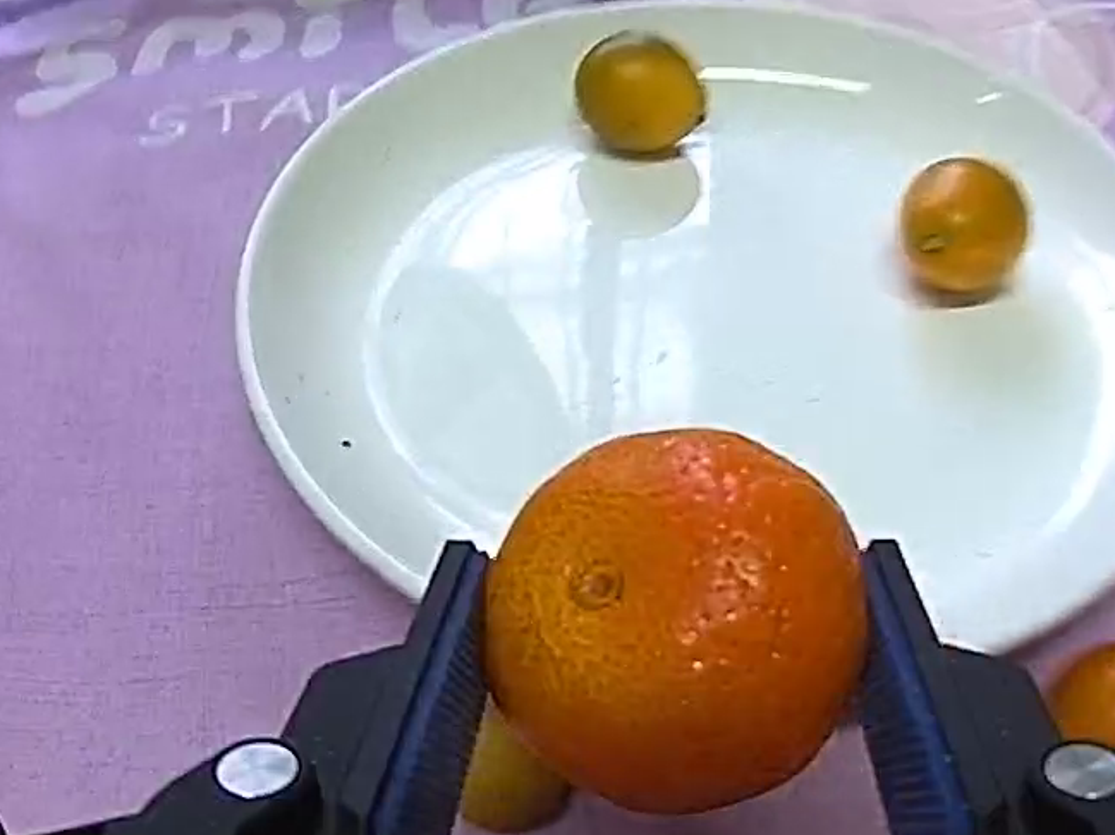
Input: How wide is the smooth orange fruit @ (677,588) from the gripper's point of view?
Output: 3.9 centimeters, roughly.
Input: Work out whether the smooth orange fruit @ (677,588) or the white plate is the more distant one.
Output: The white plate is more distant.
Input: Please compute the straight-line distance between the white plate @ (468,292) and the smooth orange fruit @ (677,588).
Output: It comes to 19.8 centimeters.
